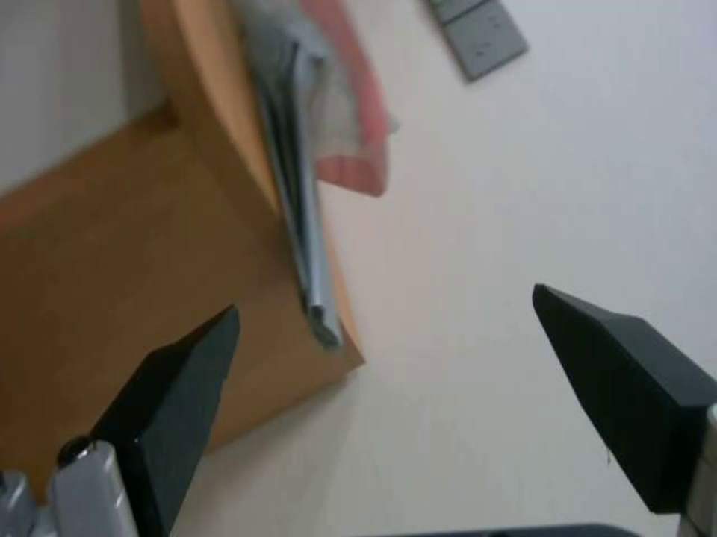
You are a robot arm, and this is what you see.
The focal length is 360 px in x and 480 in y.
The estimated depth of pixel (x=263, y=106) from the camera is 20.2cm.
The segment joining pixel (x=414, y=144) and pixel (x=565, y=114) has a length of 19.0cm.
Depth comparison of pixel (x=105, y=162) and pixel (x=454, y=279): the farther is pixel (x=454, y=279).
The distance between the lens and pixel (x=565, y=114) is 45.2cm.
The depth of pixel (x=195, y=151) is 14.1cm.
